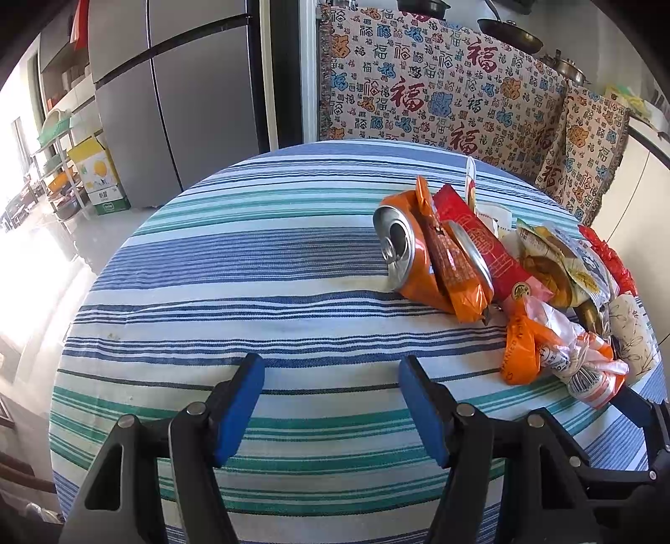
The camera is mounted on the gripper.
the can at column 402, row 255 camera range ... 12.0 cm
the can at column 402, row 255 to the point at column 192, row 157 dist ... 104.8 cm
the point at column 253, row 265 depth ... 15.4 cm
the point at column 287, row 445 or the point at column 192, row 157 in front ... the point at column 287, row 445
